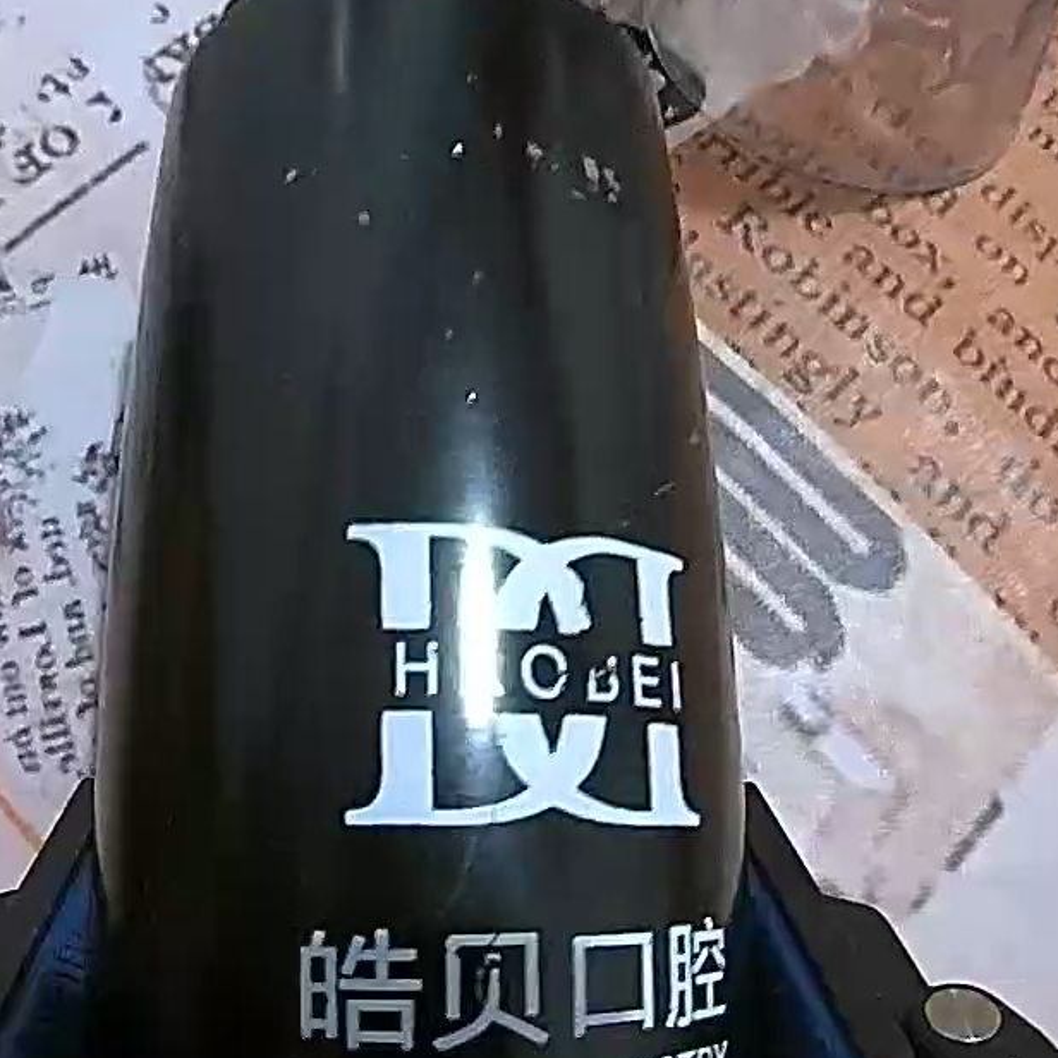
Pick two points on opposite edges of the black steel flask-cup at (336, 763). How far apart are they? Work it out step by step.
Physical span ≈ 5.7 cm
Endpoints: (100, 763), (737, 763)
Apparent span = 737 - 100 = 637 px
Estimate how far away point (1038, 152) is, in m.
0.16
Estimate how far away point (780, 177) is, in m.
0.16
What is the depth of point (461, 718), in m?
0.08
